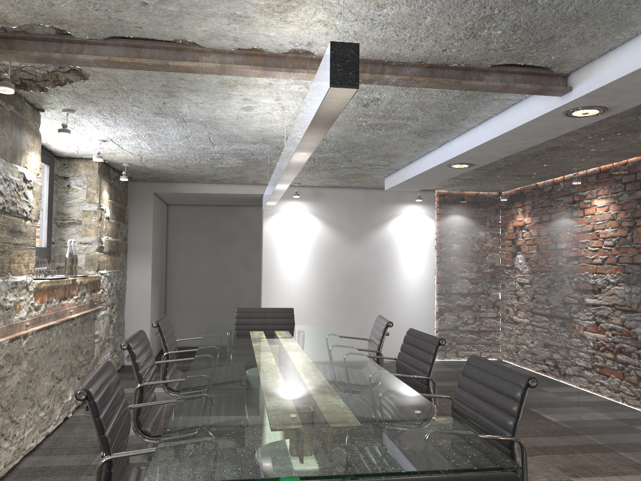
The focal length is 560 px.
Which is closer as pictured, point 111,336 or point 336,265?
point 111,336

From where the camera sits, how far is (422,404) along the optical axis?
1962 millimetres

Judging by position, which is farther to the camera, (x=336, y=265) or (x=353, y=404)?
(x=336, y=265)

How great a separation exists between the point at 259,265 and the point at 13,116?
16.8 feet

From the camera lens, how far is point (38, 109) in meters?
3.53

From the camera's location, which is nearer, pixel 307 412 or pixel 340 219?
pixel 307 412

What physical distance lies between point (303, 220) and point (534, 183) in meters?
2.91

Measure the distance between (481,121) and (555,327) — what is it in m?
1.83

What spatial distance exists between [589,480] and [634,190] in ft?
5.85

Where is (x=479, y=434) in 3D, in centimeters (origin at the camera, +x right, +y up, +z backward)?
(50, -62, -176)

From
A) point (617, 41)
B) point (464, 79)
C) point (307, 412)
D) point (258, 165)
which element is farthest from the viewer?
point (258, 165)

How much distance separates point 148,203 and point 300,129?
16.3ft

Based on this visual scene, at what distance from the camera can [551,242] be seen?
4.46 m

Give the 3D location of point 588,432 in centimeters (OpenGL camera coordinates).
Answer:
(191, -136, -395)

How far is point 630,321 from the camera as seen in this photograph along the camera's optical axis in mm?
3552

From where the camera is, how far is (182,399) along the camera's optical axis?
199 centimetres

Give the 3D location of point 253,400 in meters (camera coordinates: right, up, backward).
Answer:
(-0.24, -0.57, -2.00)

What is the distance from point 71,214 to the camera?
5096mm

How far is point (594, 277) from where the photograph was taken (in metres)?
3.91

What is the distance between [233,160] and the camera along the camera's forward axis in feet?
16.9

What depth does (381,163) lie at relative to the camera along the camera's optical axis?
524 cm

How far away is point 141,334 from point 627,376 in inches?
118

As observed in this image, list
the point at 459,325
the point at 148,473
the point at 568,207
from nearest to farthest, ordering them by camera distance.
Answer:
1. the point at 148,473
2. the point at 568,207
3. the point at 459,325
